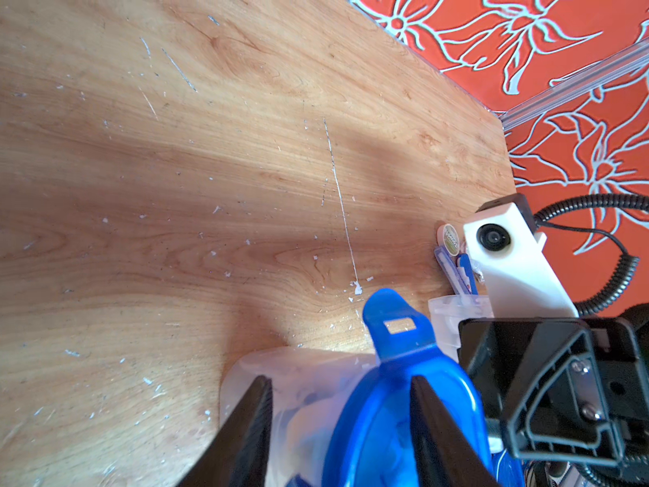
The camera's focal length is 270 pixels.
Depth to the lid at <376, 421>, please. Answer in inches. 3.6
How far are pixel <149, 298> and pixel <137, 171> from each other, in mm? 75
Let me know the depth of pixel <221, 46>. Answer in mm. 227
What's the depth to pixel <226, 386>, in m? 0.186
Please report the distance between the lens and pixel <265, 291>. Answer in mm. 214
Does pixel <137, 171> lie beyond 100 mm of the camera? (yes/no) yes
